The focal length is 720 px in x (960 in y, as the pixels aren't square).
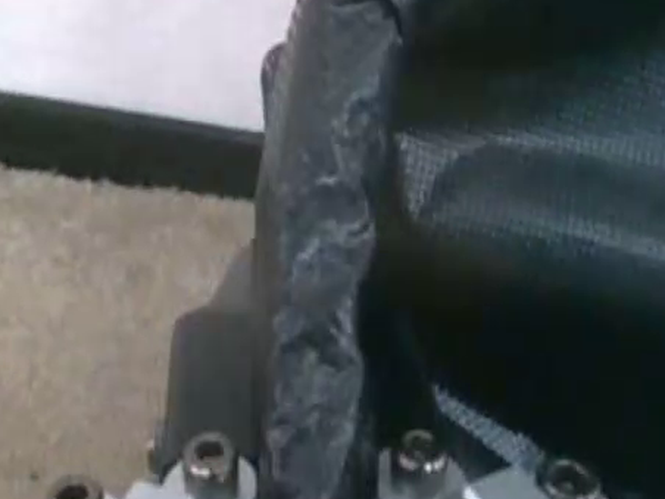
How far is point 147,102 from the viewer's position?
546 millimetres

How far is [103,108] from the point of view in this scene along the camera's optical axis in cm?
53.9

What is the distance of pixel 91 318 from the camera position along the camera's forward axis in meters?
0.511

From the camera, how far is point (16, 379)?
1.542 ft

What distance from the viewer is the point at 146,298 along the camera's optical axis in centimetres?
53.4

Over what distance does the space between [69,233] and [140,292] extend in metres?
0.068

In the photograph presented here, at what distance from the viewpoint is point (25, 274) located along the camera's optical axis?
51.1cm

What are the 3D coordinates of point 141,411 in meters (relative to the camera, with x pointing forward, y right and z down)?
(0.488, -0.133, 0.085)

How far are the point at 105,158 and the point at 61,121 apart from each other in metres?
0.043

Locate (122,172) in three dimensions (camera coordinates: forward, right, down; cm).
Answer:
(57.4, -17.3, -4.7)

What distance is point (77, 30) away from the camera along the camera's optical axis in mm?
495

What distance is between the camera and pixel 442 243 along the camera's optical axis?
0.540 ft

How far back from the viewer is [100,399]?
0.483 metres

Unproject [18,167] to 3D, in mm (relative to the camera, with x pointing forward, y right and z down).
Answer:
(554, -256, -50)
